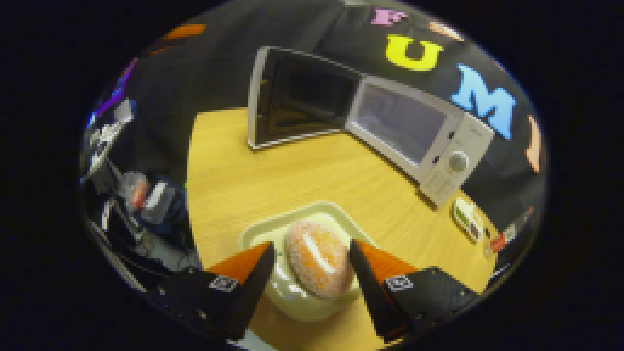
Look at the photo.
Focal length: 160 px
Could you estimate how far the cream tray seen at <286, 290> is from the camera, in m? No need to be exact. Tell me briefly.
Estimated at 0.12 m.
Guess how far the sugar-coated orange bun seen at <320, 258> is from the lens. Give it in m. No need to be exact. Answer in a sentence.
Its depth is about 0.12 m.
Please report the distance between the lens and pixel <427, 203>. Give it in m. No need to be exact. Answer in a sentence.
It's 0.30 m away.
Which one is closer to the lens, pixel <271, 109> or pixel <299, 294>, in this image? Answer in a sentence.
Pixel <299, 294> is closest.
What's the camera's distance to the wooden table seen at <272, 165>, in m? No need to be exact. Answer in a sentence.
I'd say 0.28 m.
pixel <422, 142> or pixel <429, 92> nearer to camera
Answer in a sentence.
Pixel <422, 142> is nearer.
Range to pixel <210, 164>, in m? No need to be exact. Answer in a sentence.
I'd estimate 0.25 m.
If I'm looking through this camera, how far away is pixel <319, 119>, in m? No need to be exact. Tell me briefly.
Maybe 0.39 m.
